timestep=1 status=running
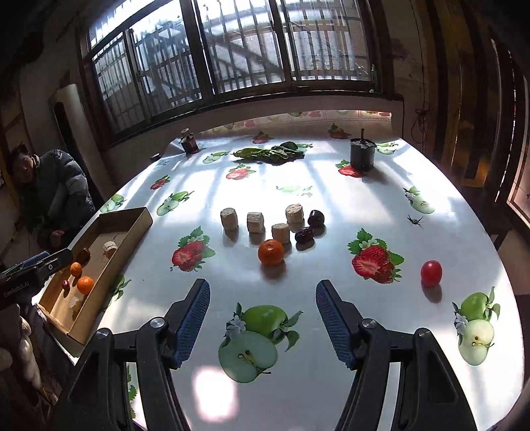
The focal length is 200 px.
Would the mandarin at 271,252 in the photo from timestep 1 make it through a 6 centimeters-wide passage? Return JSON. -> {"answer": true}
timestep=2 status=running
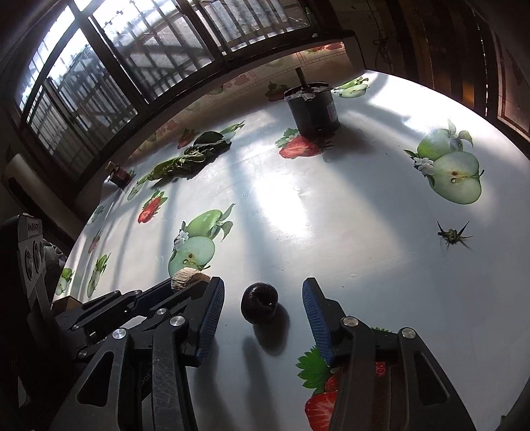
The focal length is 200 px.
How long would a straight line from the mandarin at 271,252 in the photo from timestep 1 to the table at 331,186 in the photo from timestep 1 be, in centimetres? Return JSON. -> {"answer_cm": 20.9}
